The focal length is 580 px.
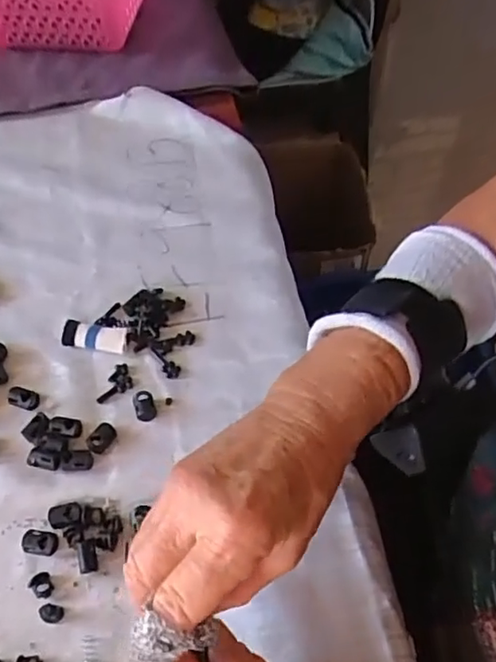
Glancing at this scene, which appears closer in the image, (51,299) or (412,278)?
(412,278)

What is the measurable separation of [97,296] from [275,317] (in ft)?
0.45

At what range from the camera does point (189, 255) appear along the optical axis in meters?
0.47

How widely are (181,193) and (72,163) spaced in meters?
0.11

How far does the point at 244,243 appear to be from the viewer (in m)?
0.47

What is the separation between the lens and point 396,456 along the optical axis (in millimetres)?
312

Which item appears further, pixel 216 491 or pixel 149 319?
pixel 149 319

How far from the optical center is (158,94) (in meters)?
0.56

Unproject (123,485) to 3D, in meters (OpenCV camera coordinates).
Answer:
(-0.079, 0.098, 0.353)

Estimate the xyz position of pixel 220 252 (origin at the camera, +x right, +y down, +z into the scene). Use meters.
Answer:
(-0.024, -0.061, 0.471)

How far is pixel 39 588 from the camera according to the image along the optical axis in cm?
31.6

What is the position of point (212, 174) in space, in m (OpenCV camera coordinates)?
(-0.032, -0.131, 0.510)

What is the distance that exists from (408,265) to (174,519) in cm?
17.8

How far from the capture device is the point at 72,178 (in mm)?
528

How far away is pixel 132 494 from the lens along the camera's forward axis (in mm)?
352

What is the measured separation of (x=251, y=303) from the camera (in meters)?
0.44

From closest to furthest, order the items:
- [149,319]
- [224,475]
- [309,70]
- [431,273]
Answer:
[224,475] < [431,273] < [149,319] < [309,70]

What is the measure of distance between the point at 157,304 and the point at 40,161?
8.27 inches

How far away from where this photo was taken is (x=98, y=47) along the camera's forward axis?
0.60 metres

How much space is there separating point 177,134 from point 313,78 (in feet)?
1.09

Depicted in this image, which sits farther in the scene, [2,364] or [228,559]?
[2,364]

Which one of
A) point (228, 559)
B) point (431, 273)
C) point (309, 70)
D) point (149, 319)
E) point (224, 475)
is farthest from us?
point (309, 70)

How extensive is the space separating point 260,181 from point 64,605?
1.183 ft
